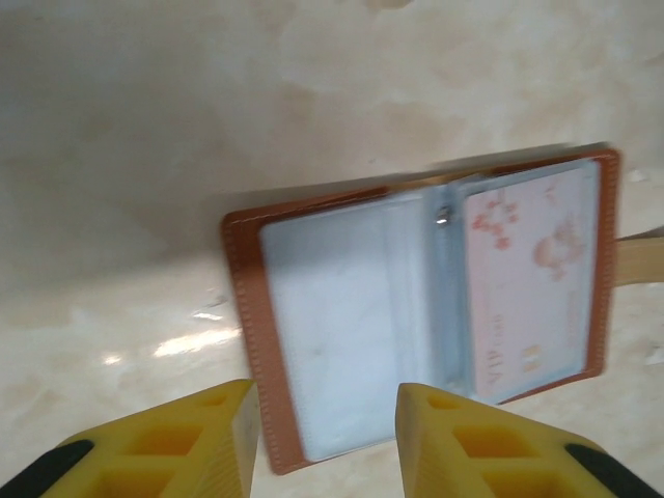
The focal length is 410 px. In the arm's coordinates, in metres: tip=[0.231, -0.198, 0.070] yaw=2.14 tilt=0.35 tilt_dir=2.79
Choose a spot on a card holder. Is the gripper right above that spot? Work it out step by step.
Card holder: at (354, 282)
Going straight down, the gripper lands at: (289, 321)
Gap right in the image ≈ 0.022 m
Gap up in the image ≈ 0.012 m
Image right, in the arm's axes = (cos(yaw), sin(yaw)) = (cos(2.14), sin(2.14)) = (-0.539, 0.842)
Image up, in the arm's axes = (-sin(yaw), cos(yaw)) = (-0.842, -0.539)
Move = gap right × image right + gap up × image up = 0.022 × (-0.539, 0.842) + 0.012 × (-0.842, -0.539) = (-0.022, 0.012) m
Target = tip + move = (0.231, -0.198) + (-0.022, 0.012) = (0.209, -0.186) m
Distance to move = √((-0.022)² + 0.012²) = 0.025 m
Lined up (within 0.02 m)? 0.025 ≥ 0.02, so no
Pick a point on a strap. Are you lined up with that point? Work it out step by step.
Strap: at (641, 249)
Going straight down, the gripper lands at: (289, 321)
Gap right in the image ≈ 0.161 m
Gap up in the image ≈ 0.014 m
Image right, in the arm's axes = (cos(yaw), sin(yaw)) = (cos(2.14), sin(2.14)) = (-0.539, 0.842)
Image up, in the arm's axes = (-sin(yaw), cos(yaw)) = (-0.842, -0.539)
Move = gap right × image right + gap up × image up = 0.161 × (-0.539, 0.842) + 0.014 × (-0.842, -0.539) = (-0.099, 0.128) m
Target = tip + move = (0.231, -0.198) + (-0.099, 0.128) = (0.132, -0.070) m
Distance to move = √((-0.099)² + 0.128²) = 0.162 m
Lined up (within 0.02 m)? 0.162 ≥ 0.02, so no
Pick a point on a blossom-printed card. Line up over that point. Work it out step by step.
Blossom-printed card: at (529, 228)
Going straight down, the gripper lands at: (289, 321)
Gap right in the image ≈ 0.090 m
Gap up in the image ≈ 0.028 m
Image right, in the arm's axes = (cos(yaw), sin(yaw)) = (cos(2.14), sin(2.14)) = (-0.539, 0.842)
Image up, in the arm's axes = (-sin(yaw), cos(yaw)) = (-0.842, -0.539)
Move = gap right × image right + gap up × image up = 0.090 × (-0.539, 0.842) + 0.028 × (-0.842, -0.539) = (-0.072, 0.061) m
Target = tip + move = (0.231, -0.198) + (-0.072, 0.061) = (0.159, -0.137) m
Distance to move = √((-0.072)² + 0.061²) = 0.094 m
Lined up before the move (within 0.02 m)? 0.094 ≥ 0.02, so no
